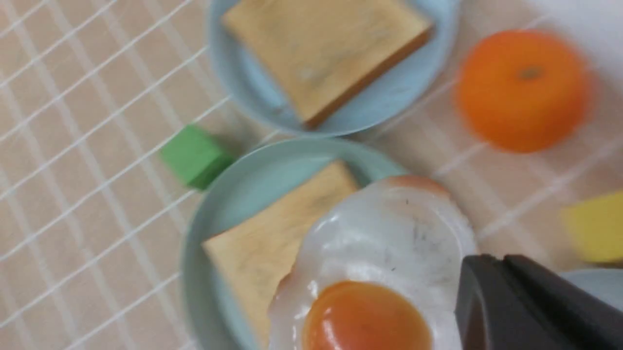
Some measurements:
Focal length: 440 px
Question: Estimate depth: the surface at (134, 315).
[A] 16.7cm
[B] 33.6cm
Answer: [B] 33.6cm

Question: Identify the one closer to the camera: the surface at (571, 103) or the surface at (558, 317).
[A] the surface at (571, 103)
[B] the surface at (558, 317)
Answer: [B] the surface at (558, 317)

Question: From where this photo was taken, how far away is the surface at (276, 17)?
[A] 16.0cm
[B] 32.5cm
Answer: [B] 32.5cm

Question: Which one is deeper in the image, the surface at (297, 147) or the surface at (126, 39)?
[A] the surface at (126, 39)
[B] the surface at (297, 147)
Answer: [A] the surface at (126, 39)

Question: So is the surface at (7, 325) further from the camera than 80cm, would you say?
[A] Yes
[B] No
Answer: [B] No

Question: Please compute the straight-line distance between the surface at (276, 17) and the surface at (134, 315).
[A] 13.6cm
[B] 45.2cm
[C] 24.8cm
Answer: [C] 24.8cm

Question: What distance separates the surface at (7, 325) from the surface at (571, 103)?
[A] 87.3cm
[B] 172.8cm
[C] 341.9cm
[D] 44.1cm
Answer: [D] 44.1cm

